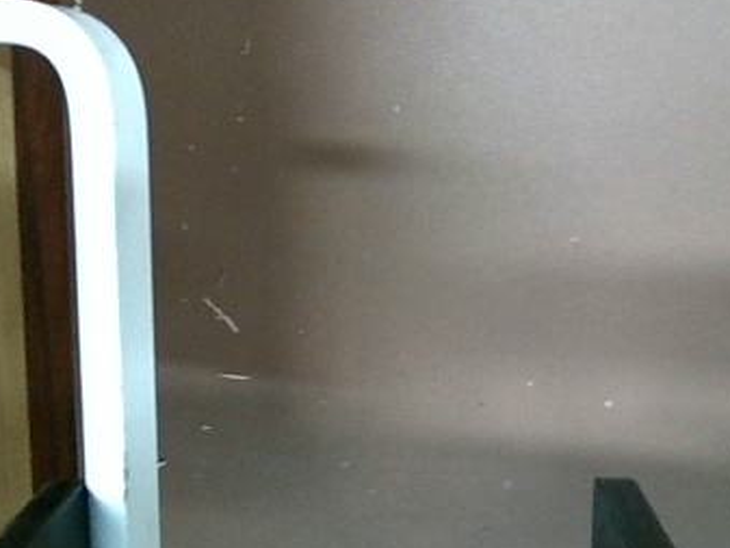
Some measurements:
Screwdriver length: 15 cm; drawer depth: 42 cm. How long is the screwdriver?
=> The screwdriver is 15 cm long.
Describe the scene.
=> A brownish-grey surface with small pale specks and scraps fills most of the view. A white object with a rounded corner runs down the left side, with dark reddish-brown and tan areas beyond it. Dark gripper fingertips show at the bottom left and bottom right.
the spot seen at (118,310) relative to the jaws, all three axes please
Reply in plain English.
=> 34 millimeters to the left, 46 millimeters up and 29 millimeters back in the gripper frame.
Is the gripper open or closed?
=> The gripper is open.
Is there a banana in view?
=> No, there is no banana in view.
